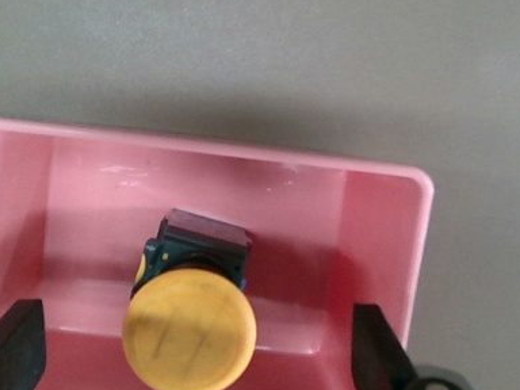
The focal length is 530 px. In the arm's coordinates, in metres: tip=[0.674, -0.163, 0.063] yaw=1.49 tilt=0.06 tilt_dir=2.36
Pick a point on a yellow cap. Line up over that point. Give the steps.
Yellow cap: pixel (190, 339)
Spot straight below the gripper: (203, 316)
Offset right in the image ~ -0.003 m
Offset up in the image ~ -0.001 m
Image right, in the arm's axes = (cos(yaw), sin(yaw)) = (cos(1.49), sin(1.49)) = (0.081, 0.997)
Image up, in the arm's axes = (-sin(yaw), cos(yaw)) = (-0.997, 0.081)
Move = offset right * image right + offset up * image up = -0.003 * (0.081, 0.997) + (-0.001) * (-0.997, 0.081) = (0.001, -0.003) m
Goal = tip + move = (0.674, -0.163) + (0.001, -0.003) = (0.675, -0.166) m
Distance to move = sqrt(0.001**2 + (-0.003)**2) = 0.003 m
Lined up to begin with (within 0.02 m)? 0.003 < 0.02, so yes
